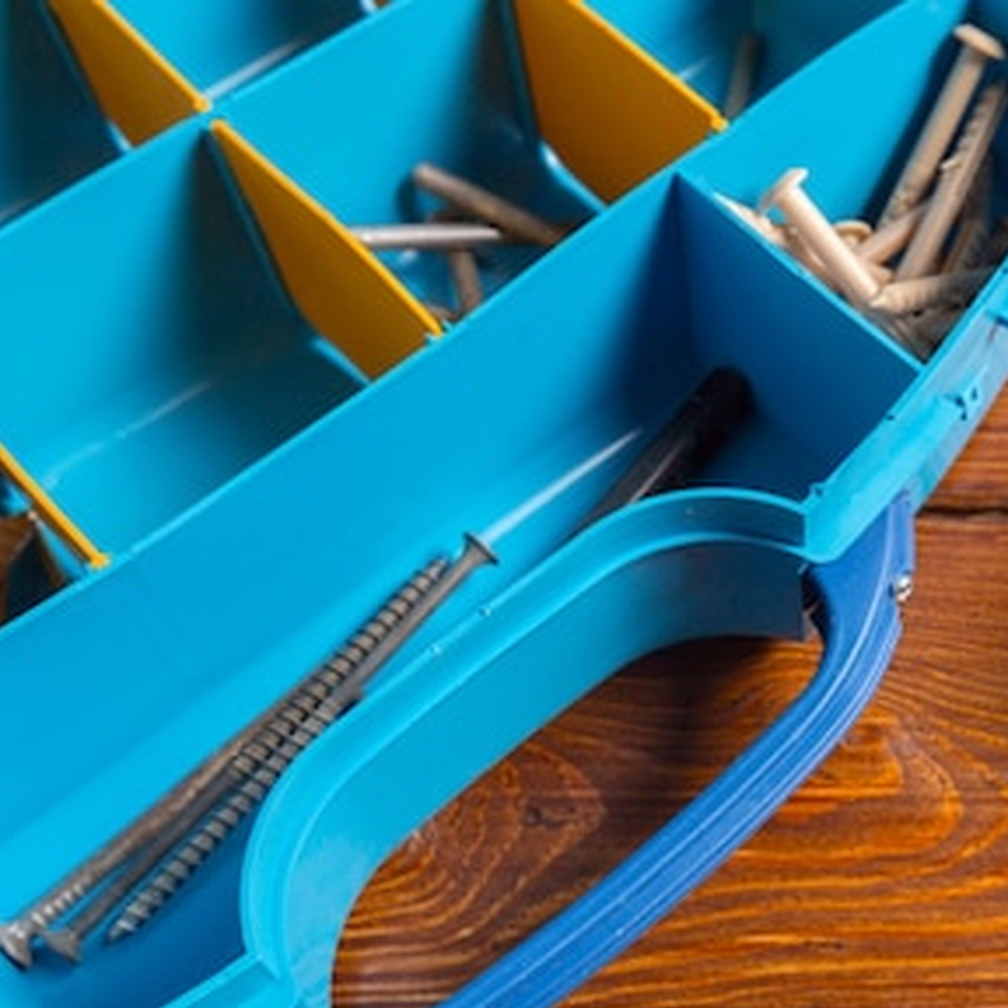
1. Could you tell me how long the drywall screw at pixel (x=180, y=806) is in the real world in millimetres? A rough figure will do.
about 82 mm
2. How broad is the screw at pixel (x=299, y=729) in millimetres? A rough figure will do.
about 6 mm
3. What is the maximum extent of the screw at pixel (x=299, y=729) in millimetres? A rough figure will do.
about 79 mm
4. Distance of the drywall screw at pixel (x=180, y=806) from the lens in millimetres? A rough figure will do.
about 330 mm
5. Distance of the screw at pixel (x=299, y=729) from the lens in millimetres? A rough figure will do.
about 333 mm
